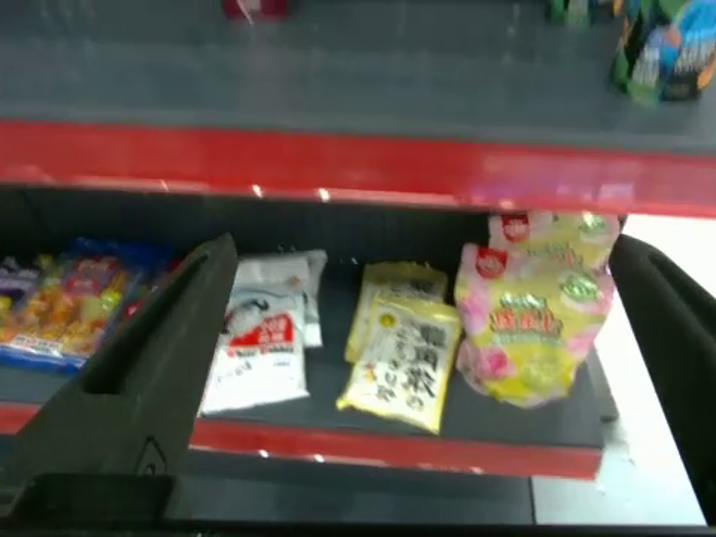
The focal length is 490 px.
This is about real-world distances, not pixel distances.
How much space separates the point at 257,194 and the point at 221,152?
3.3 centimetres

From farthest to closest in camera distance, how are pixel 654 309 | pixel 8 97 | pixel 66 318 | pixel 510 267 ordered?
1. pixel 66 318
2. pixel 510 267
3. pixel 8 97
4. pixel 654 309

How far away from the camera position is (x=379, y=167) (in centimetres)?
30.2

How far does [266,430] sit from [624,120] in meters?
0.519

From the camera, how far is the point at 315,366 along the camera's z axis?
2.191 ft

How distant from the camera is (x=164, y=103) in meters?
0.336

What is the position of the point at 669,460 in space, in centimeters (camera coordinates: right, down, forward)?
(68.8, 42.4, 104.9)

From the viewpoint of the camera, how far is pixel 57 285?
752mm

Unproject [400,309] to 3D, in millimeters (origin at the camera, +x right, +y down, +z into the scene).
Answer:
(63, 59, 703)

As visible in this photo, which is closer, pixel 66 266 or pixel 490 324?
pixel 490 324

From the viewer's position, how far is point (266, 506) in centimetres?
93.4

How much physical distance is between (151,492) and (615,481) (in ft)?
3.933

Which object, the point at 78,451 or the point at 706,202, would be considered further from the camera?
the point at 706,202

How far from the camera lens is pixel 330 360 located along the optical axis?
0.674m

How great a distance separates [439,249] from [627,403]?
71.8 centimetres

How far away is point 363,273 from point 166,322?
676 mm

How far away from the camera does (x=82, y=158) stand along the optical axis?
32.5cm

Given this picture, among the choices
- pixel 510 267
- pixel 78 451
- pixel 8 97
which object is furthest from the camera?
pixel 510 267

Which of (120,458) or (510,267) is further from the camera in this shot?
(510,267)

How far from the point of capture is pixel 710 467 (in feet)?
0.274

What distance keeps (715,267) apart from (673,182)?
1462mm

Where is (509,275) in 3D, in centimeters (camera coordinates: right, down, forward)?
(17.2, 0.8, 54.5)

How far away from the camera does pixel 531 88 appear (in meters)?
0.343
